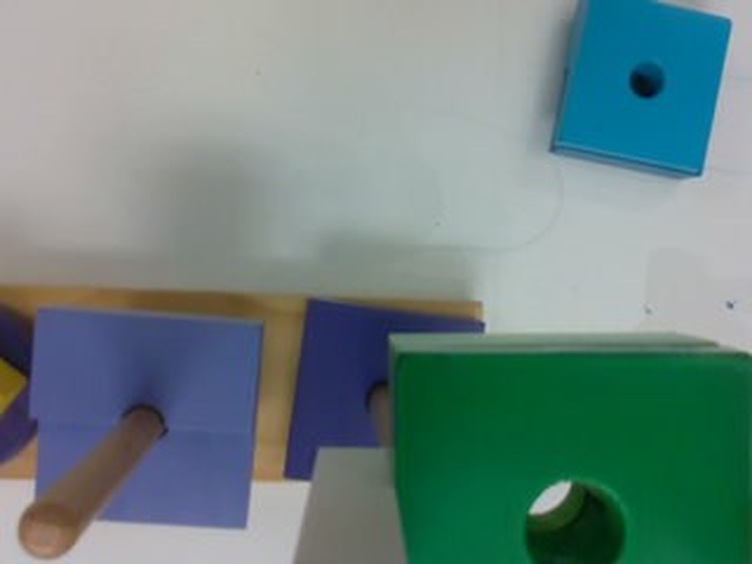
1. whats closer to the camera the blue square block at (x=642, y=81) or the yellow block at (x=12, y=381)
The yellow block.
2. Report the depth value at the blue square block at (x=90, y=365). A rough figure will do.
0.25 meters.
